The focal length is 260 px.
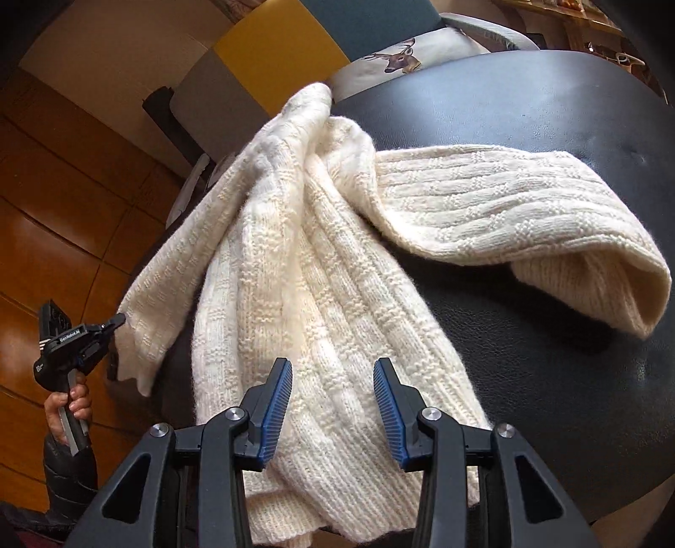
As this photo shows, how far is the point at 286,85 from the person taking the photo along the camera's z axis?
70.5cm

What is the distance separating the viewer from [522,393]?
108mm

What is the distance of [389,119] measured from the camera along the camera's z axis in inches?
10.96

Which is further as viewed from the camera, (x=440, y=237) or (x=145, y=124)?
(x=145, y=124)

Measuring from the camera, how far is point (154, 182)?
1.216m

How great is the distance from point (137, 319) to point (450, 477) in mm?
391

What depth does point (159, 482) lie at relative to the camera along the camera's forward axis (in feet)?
0.141

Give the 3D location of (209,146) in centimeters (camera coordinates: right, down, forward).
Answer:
(-56.0, -67.2, 95.1)

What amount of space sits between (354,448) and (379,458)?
1.4 cm

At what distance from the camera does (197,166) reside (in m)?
0.942

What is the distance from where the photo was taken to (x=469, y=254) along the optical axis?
13.9cm

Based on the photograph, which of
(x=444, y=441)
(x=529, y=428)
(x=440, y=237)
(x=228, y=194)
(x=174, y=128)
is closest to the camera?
(x=444, y=441)

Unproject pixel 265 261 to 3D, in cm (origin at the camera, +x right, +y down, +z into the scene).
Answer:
(-3.9, -1.9, 14.7)

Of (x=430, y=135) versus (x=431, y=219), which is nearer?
(x=431, y=219)

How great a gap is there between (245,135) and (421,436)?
115.9 centimetres

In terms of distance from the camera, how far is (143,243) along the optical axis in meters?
1.127

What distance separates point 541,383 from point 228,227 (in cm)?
28.6
